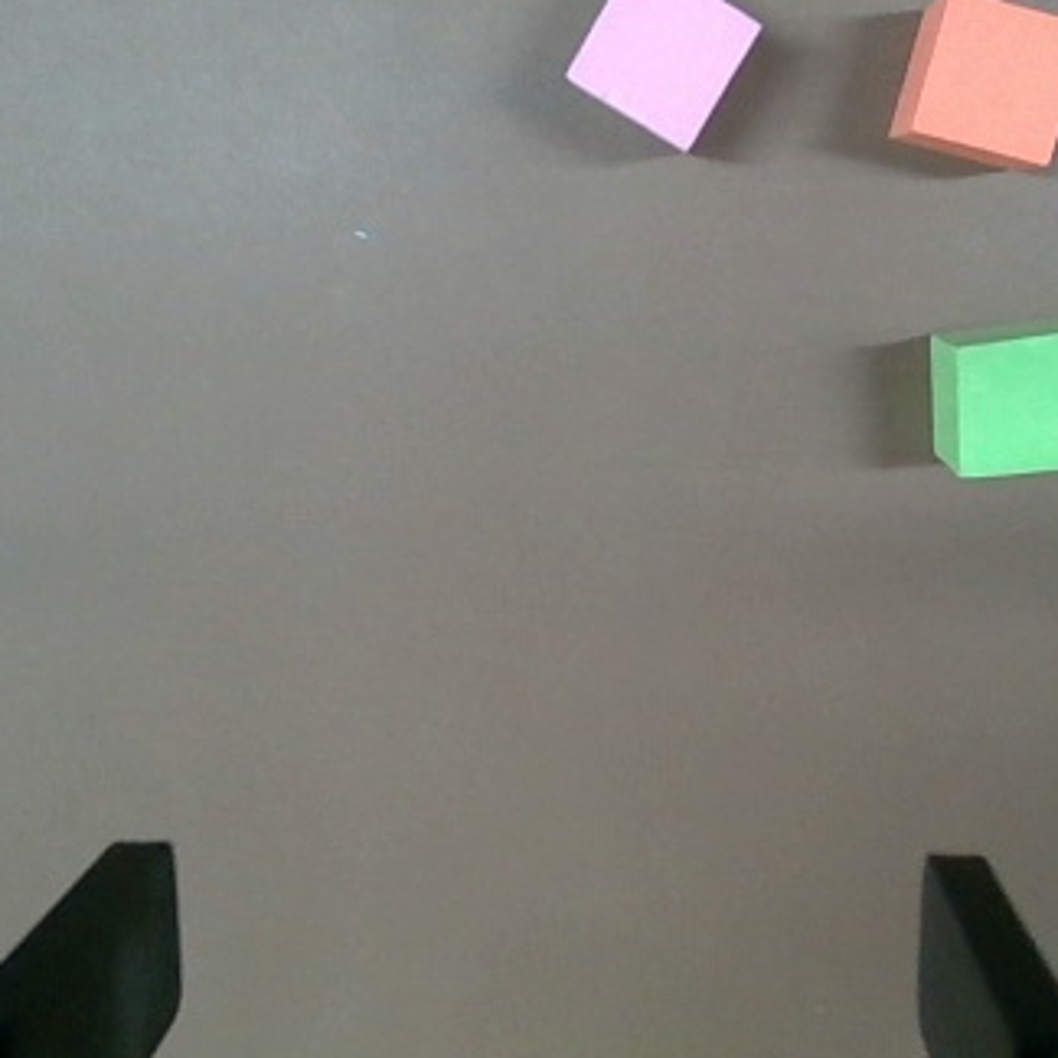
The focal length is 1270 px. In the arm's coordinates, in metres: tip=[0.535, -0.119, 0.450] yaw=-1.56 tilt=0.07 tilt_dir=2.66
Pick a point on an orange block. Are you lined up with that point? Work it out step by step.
Orange block: pixel (994, 63)
Going straight down, the gripper lands at: (642, 424)
Error right in the image ~ 0.149 m
Error up in the image ~ 0.157 m
Image right, in the arm's axes = (cos(yaw), sin(yaw)) = (cos(-1.56), sin(-1.56)) = (0.011, -1.000)
Image up, in the arm's axes = (-sin(yaw), cos(yaw)) = (1.000, 0.011)
Move = error right * image right + error up * image up = 0.149 * (0.011, -1.000) + 0.157 * (1.000, 0.011) = (0.159, -0.147) m
Goal = tip + move = (0.535, -0.119) + (0.159, -0.147) = (0.694, -0.266) m
Distance to move = sqrt(0.159**2 + (-0.147)**2) = 0.217 m
Lined up (within 0.02 m)? 0.217 >= 0.02, so no
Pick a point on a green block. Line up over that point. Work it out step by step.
Green block: pixel (1017, 390)
Going straight down, the gripper lands at: (642, 424)
Error right in the image ~ 0.163 m
Error up in the image ~ 0.021 m
Image right, in the arm's axes = (cos(yaw), sin(yaw)) = (cos(-1.56), sin(-1.56)) = (0.011, -1.000)
Image up, in the arm's axes = (-sin(yaw), cos(yaw)) = (1.000, 0.011)
Move = error right * image right + error up * image up = 0.163 * (0.011, -1.000) + 0.021 * (1.000, 0.011) = (0.023, -0.163) m
Goal = tip + move = (0.535, -0.119) + (0.023, -0.163) = (0.558, -0.282) m
Distance to move = sqrt(0.023**2 + (-0.163)**2) = 0.165 m
Lined up to begin with (within 0.02 m)? 0.165 >= 0.02, so no
